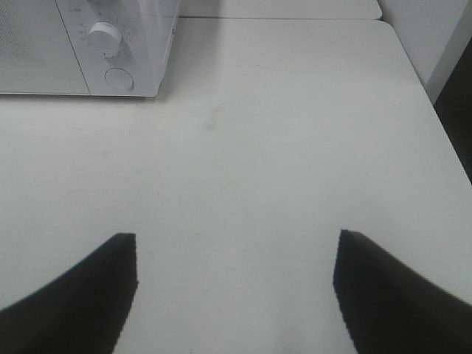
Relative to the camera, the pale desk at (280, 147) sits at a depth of 47.9 centimeters.
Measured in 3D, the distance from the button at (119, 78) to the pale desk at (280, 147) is 23.2 centimeters.
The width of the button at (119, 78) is 3.6 centimeters.
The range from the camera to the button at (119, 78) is 49.0 centimeters.
